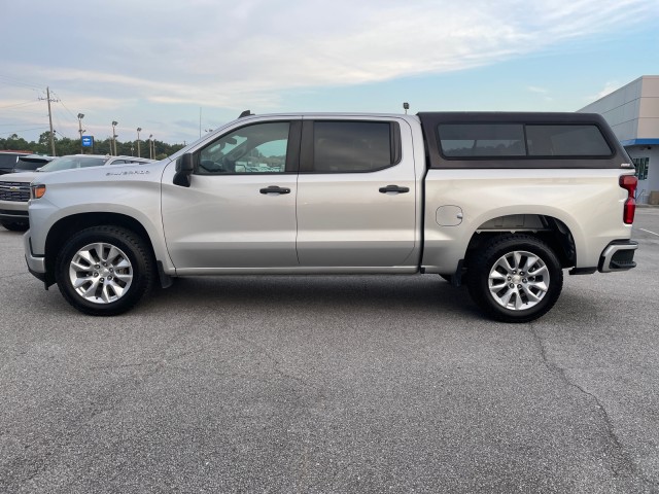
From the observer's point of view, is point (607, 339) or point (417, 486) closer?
point (417, 486)

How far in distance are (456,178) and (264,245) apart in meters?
1.95

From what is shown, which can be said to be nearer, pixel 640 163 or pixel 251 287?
pixel 251 287

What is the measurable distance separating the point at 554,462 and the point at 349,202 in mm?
2989

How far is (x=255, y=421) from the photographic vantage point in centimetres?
324

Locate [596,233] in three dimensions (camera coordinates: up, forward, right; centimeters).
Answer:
(13, 526, 258)

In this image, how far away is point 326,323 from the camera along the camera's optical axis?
5242mm

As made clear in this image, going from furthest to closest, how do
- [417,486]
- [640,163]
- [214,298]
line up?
[640,163]
[214,298]
[417,486]

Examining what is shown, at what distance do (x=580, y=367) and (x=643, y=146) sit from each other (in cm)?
3281

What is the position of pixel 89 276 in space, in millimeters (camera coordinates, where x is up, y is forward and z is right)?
(-287, 5320, -2349)

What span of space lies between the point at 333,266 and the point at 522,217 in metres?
1.95

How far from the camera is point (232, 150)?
533 cm

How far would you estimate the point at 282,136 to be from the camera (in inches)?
213

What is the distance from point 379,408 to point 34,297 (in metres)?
4.49

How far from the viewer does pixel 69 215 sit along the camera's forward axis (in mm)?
5289

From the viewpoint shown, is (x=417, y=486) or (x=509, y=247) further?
(x=509, y=247)

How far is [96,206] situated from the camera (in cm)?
521

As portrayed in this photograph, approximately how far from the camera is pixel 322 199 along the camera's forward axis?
5.19 meters

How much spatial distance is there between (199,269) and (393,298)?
224 cm

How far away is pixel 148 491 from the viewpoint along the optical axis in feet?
8.38

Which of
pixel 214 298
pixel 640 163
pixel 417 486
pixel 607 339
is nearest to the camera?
pixel 417 486

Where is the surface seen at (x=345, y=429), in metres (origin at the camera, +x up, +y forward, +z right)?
(-1.06, 3.15, 0.09)

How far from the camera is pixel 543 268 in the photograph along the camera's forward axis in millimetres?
5262
